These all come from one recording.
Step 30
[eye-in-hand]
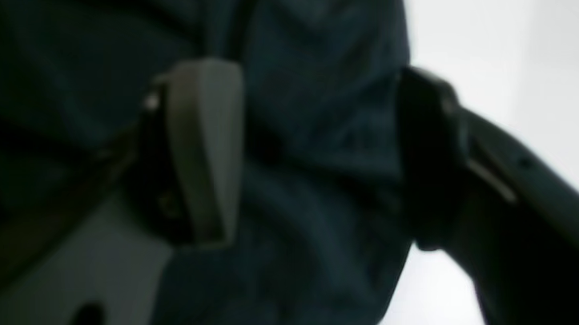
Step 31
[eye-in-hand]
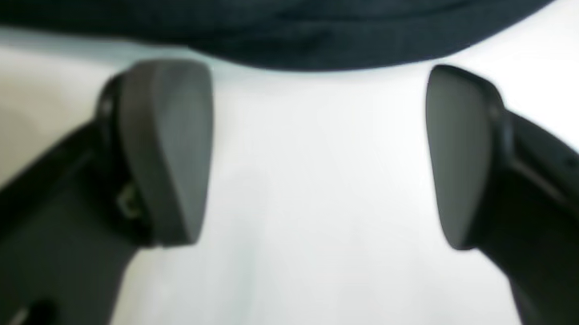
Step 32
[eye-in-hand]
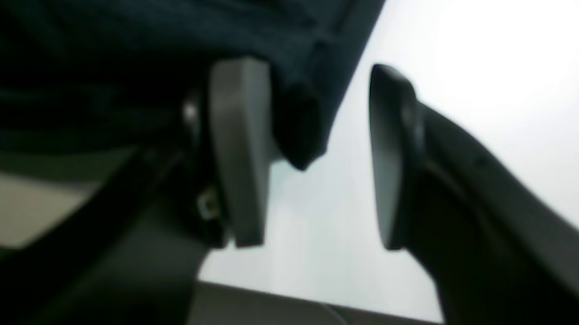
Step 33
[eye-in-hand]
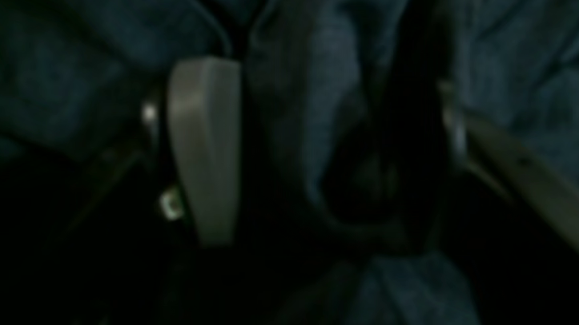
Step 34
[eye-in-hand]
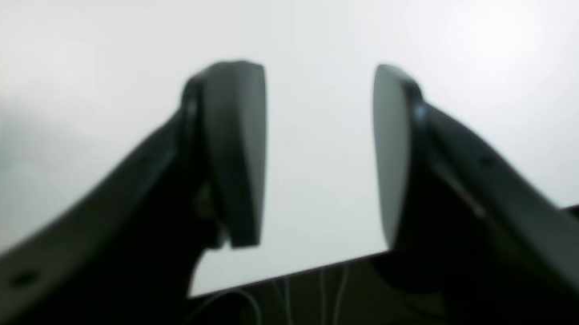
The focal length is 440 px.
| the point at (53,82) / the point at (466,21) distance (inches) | 9.2 |
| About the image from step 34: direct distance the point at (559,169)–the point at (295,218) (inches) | 5.2 |
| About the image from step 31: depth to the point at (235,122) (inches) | 6.5 |
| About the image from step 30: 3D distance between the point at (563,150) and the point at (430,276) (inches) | 5.8 |
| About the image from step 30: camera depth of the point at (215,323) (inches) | 8.5 |
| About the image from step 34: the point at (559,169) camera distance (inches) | 8.2 |
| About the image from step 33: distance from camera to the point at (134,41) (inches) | 4.0 |
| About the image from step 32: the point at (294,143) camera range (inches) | 5.4 |
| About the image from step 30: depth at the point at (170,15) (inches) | 9.4 |
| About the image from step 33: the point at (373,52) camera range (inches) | 4.0 |
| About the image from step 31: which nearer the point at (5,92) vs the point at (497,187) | point at (497,187) |
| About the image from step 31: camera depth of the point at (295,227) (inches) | 6.7 |
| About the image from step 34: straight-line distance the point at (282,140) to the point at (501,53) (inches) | 4.9 |
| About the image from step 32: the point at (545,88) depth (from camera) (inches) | 6.6 |
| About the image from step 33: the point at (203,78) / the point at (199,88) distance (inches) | 0.1 |
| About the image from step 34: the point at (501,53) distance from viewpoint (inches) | 8.7 |
